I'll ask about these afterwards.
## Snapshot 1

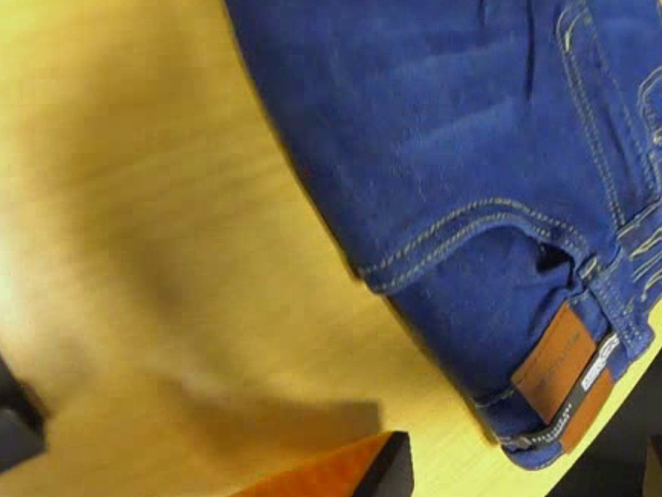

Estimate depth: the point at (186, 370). around 148 mm
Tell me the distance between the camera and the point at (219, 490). around 150 mm
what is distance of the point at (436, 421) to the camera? around 198 mm
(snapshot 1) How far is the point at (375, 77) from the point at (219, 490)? around 168 mm
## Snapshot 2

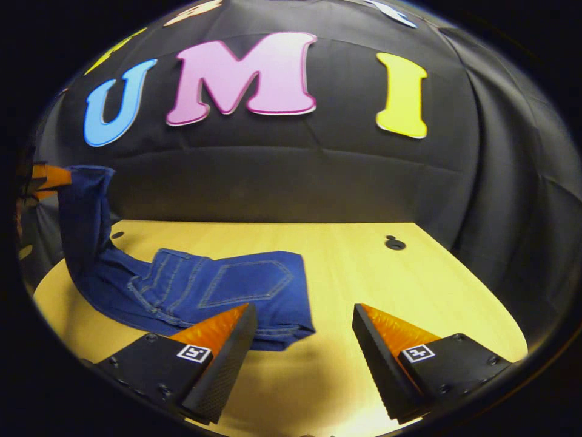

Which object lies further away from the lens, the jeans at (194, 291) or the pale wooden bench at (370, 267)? the pale wooden bench
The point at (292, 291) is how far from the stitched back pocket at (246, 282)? around 68 mm
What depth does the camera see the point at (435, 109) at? around 368 mm
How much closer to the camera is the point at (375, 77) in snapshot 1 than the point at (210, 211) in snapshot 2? 412 mm
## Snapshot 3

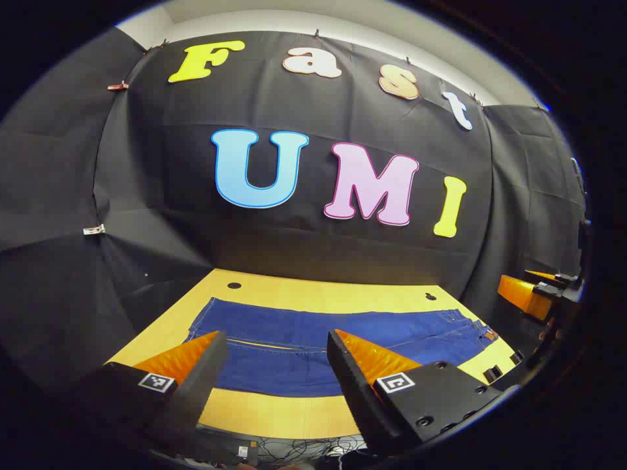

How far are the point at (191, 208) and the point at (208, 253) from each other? around 223 mm
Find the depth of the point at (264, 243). around 771 mm
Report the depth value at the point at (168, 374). around 58 mm
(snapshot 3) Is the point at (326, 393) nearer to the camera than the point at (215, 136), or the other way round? the point at (326, 393)
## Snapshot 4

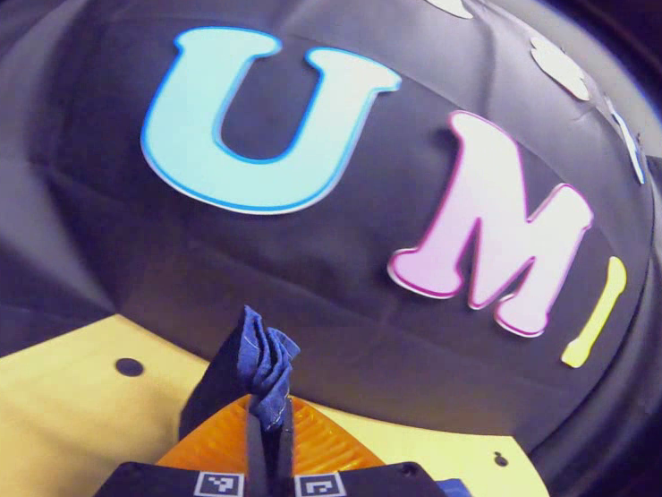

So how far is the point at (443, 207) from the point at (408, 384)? around 349 mm
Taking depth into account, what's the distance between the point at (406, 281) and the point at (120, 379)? around 466 mm
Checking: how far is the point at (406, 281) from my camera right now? around 409 mm
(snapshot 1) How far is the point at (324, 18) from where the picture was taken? around 149 mm
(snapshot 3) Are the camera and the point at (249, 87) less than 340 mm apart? no
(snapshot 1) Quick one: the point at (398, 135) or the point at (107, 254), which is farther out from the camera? the point at (398, 135)
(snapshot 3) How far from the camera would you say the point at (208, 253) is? around 764 mm
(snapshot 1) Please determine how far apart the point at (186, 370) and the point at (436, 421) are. around 111 mm
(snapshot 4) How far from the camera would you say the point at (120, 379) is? around 299 mm
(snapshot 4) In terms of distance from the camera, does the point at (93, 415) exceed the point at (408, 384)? no
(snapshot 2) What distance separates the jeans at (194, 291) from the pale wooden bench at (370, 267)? around 331 mm
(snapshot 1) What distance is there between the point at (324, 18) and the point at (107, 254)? around 106 mm
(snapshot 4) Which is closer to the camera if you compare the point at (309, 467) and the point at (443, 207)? the point at (309, 467)
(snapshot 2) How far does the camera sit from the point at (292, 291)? around 240 mm
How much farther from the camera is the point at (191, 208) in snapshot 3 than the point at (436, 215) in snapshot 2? 119 mm
